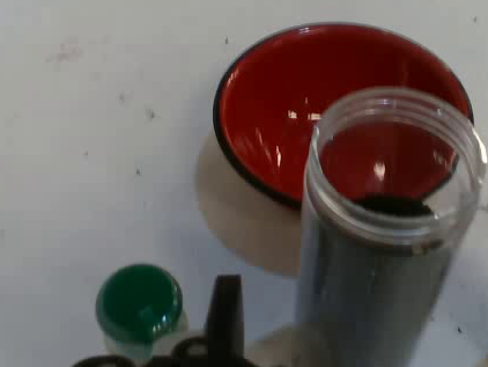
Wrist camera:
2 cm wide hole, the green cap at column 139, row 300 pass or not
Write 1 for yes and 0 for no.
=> 0
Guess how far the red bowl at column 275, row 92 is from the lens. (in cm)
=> 47.6 cm
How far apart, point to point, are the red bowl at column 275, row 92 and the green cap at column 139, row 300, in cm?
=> 21.5 cm
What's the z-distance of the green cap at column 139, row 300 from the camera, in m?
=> 0.302 m
